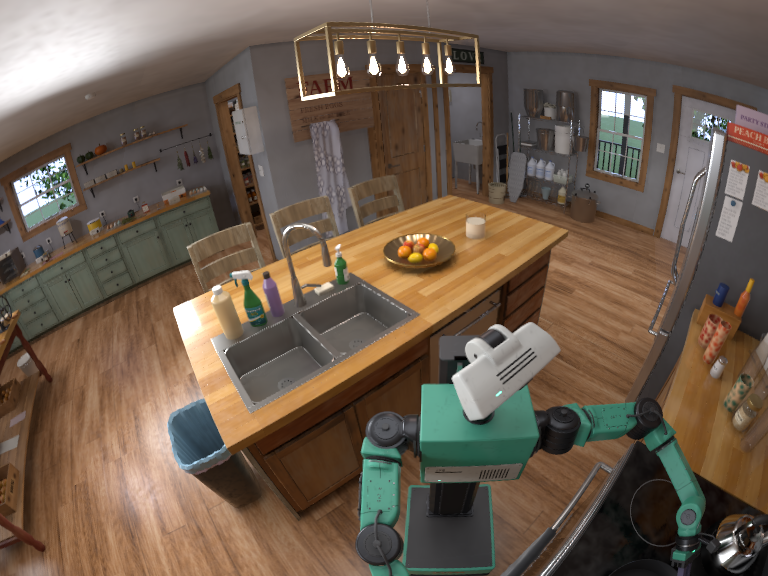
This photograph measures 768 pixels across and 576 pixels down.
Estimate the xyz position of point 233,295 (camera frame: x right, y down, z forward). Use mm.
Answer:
(-825, 41, 1776)

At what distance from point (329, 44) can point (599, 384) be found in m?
2.554

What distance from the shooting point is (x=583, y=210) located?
4312mm

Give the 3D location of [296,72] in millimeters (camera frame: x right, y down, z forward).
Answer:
(-842, -2073, 2814)

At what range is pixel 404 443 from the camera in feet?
2.290

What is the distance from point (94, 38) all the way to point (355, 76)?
8.918 ft

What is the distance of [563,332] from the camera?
2.588 m

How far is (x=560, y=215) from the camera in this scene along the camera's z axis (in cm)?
467.1

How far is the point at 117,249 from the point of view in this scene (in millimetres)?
3560

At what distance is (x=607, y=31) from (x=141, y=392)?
5.113m

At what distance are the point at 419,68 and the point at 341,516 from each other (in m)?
4.453

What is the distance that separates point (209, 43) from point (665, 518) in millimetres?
3520

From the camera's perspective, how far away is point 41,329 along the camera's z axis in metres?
3.040

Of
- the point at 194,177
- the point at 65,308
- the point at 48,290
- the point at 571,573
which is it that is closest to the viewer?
the point at 571,573

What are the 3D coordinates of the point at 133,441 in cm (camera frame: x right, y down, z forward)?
(-187.4, 114.9, 193.7)

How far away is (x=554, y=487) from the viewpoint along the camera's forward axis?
5.028 ft

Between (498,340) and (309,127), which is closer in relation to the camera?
(498,340)

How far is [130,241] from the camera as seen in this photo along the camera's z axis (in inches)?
144.36

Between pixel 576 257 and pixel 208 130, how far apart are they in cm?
527.3

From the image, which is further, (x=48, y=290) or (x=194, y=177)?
(x=194, y=177)

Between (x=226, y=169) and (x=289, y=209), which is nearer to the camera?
(x=289, y=209)

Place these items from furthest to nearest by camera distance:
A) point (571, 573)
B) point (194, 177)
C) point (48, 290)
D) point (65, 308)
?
point (194, 177) > point (65, 308) > point (48, 290) > point (571, 573)

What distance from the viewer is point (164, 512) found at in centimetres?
150.0
